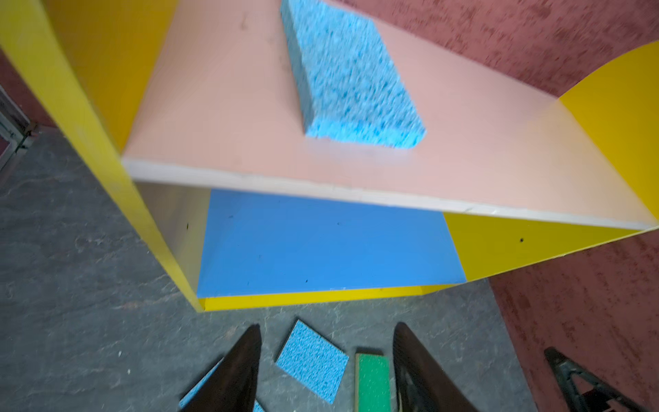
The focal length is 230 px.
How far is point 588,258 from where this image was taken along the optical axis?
54.9 cm

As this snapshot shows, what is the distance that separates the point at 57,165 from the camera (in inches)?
17.30

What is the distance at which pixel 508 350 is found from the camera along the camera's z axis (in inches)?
23.94

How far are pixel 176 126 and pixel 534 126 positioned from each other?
34.5cm

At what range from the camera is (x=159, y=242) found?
5.85 inches

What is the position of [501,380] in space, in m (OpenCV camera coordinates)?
(0.424, 0.397, 0.561)

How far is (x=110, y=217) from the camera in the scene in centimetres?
43.1

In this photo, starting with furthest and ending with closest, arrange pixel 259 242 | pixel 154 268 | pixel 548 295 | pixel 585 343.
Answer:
pixel 548 295 → pixel 585 343 → pixel 154 268 → pixel 259 242

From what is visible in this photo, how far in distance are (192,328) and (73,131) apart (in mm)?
424

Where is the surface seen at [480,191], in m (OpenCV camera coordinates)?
(0.107, -0.008, 0.162)

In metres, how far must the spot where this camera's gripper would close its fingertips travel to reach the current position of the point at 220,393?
0.042

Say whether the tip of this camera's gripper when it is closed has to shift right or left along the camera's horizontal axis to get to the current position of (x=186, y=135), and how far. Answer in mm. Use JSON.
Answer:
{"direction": "left", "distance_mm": 59}

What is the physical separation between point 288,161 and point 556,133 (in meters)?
0.346

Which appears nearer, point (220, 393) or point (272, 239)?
point (220, 393)

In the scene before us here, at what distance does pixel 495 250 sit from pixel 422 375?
458 mm

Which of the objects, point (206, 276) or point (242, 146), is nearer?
point (242, 146)

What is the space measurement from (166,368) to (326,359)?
0.266 metres

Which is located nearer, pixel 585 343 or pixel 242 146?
pixel 242 146

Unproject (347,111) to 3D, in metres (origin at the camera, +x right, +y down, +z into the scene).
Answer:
(0.011, -0.047, 0.125)

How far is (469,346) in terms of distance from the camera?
572 mm

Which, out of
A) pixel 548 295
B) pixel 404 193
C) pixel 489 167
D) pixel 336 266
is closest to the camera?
pixel 404 193

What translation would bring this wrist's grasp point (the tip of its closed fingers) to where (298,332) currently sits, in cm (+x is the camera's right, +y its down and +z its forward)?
(-5.4, 17.8, 35.0)

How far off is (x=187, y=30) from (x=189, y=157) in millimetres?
84

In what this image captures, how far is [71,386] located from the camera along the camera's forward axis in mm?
323

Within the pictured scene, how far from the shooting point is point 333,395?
41.9 centimetres

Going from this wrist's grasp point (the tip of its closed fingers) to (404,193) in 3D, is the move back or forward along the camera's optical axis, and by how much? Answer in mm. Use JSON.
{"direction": "forward", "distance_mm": 38}

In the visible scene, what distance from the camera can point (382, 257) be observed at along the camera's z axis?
0.429 metres
